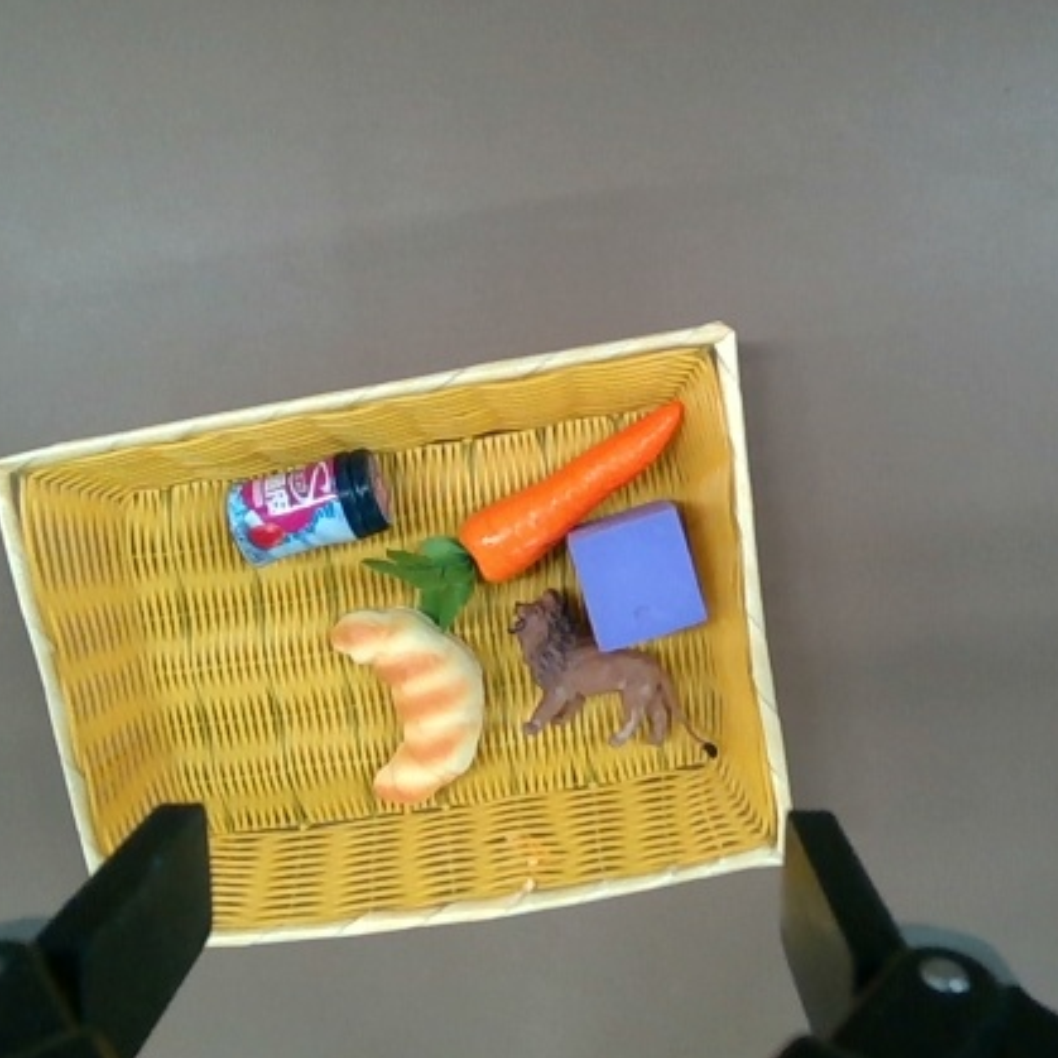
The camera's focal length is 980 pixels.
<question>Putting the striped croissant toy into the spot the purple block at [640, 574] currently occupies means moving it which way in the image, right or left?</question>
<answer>right</answer>
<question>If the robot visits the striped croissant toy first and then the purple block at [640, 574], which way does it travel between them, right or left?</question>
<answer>right</answer>
